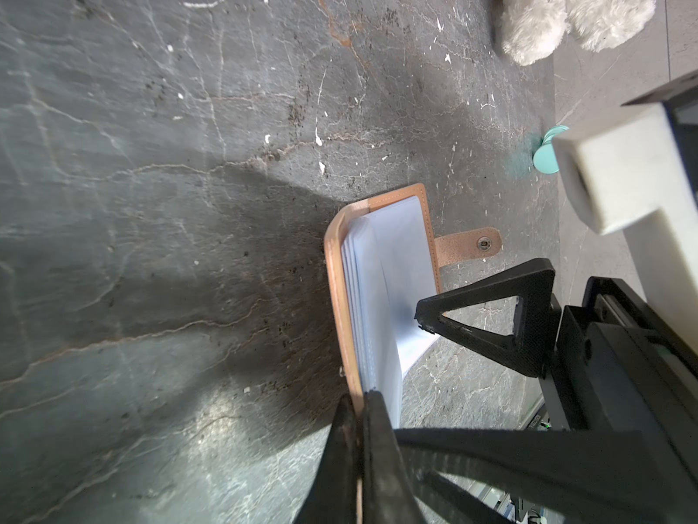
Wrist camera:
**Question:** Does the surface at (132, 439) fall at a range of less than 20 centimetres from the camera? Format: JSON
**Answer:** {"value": true}

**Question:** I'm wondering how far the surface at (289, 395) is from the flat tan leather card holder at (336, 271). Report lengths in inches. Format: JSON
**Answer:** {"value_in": 2.9}

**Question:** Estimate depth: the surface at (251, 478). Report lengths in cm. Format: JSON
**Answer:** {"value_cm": 12.1}

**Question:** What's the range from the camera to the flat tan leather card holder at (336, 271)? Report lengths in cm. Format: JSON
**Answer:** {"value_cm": 8.5}

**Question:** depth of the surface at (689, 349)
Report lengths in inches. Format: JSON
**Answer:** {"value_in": 3.8}

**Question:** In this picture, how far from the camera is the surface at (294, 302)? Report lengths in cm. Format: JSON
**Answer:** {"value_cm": 13.3}

